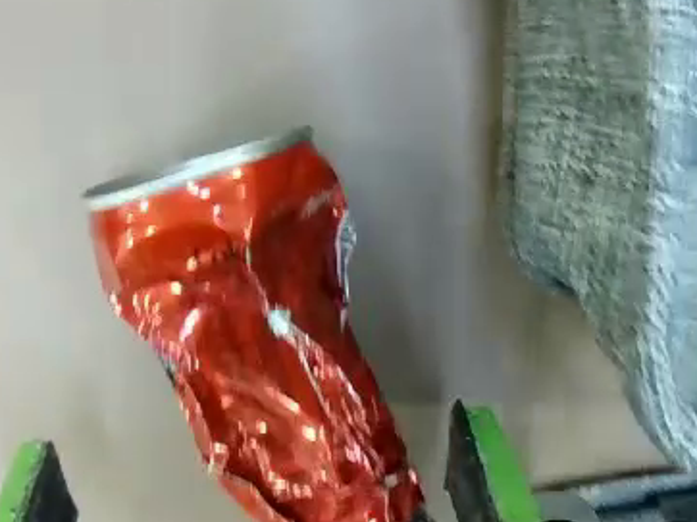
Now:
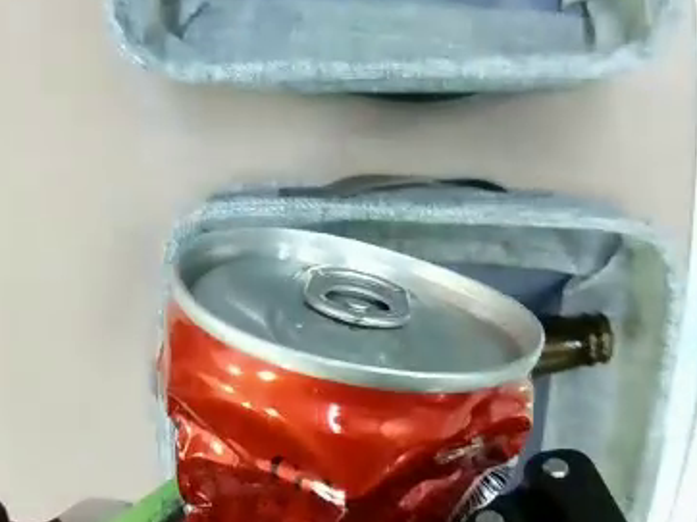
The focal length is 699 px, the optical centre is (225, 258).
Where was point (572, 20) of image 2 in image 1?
out of view
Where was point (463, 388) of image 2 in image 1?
moved
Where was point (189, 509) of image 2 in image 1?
on the gripper
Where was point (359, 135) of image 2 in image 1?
out of view
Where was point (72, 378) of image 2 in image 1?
out of view
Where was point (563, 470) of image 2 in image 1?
on the gripper
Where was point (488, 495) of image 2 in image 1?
on the gripper
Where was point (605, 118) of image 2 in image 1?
out of view
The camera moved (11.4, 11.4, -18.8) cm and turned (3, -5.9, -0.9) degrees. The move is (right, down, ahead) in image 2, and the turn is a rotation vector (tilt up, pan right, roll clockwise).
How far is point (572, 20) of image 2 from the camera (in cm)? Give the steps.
Match in image 1: out of view, so can't triangulate
Depth by eye ≈ 28.7 cm
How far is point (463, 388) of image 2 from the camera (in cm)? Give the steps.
Match in image 1: it moved, so can't triangulate
Depth by eye ≈ 10.0 cm
